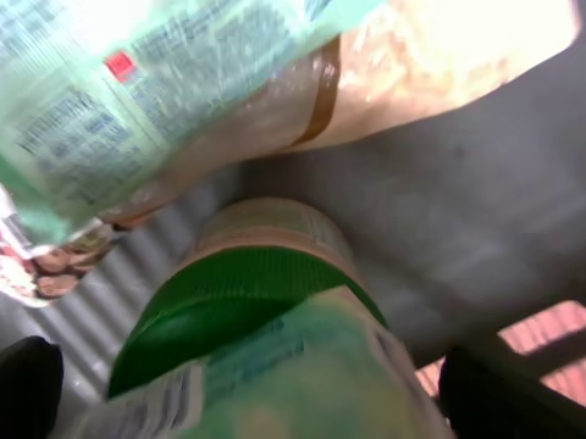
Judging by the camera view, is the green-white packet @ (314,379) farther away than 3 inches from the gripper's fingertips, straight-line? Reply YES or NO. NO
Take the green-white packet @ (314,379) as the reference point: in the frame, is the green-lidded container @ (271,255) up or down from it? up
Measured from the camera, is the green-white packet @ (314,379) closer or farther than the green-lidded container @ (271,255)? closer
